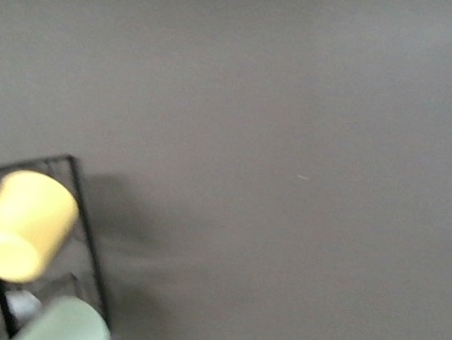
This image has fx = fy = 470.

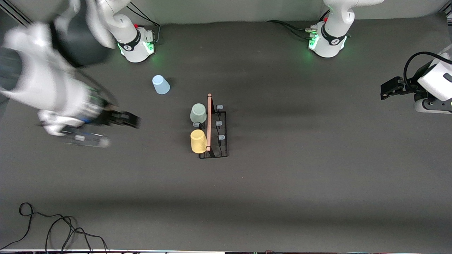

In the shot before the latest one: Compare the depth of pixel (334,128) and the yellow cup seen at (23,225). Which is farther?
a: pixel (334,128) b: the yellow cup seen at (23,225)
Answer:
a
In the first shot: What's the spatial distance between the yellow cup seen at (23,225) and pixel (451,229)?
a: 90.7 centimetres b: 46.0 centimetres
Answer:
b
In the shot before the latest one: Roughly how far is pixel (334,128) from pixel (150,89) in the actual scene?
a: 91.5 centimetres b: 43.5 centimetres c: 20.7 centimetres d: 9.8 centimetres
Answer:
c
